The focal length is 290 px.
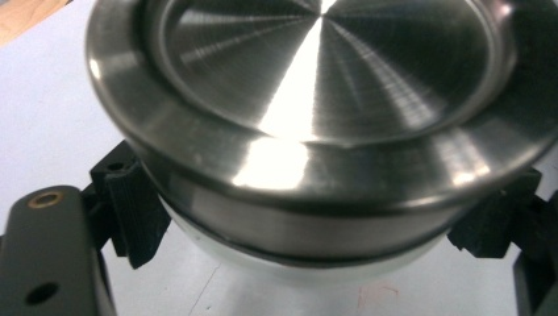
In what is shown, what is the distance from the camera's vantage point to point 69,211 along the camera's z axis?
2.51 inches

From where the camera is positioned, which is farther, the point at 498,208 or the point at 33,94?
the point at 33,94

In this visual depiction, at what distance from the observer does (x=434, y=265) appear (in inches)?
7.20

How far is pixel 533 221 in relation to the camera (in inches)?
2.68

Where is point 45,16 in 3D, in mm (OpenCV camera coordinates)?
(-272, -165, 331)

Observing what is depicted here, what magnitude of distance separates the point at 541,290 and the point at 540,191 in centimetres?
21.3

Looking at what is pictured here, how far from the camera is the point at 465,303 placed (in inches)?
6.79

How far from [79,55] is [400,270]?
33.7cm

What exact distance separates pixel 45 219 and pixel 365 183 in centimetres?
6.8

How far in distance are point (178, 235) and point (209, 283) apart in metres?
0.039

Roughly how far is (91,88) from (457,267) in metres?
0.323

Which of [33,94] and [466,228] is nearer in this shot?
[466,228]

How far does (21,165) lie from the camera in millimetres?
217

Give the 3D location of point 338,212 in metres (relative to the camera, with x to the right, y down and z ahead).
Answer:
(0.011, 0.010, 0.052)

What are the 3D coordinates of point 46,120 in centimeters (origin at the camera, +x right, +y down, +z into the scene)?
(-19.5, -3.1, 23.8)

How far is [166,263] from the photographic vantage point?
18.2cm

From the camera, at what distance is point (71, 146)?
225 millimetres

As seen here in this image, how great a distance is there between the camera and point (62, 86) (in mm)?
257

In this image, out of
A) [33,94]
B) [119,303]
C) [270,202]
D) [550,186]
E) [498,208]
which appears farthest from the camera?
[33,94]

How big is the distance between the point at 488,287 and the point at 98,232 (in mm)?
216

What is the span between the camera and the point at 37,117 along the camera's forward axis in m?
0.239

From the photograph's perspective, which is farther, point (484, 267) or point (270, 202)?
point (484, 267)

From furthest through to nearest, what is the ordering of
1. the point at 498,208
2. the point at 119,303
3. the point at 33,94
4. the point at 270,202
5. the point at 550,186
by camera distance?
1. the point at 33,94
2. the point at 550,186
3. the point at 119,303
4. the point at 498,208
5. the point at 270,202
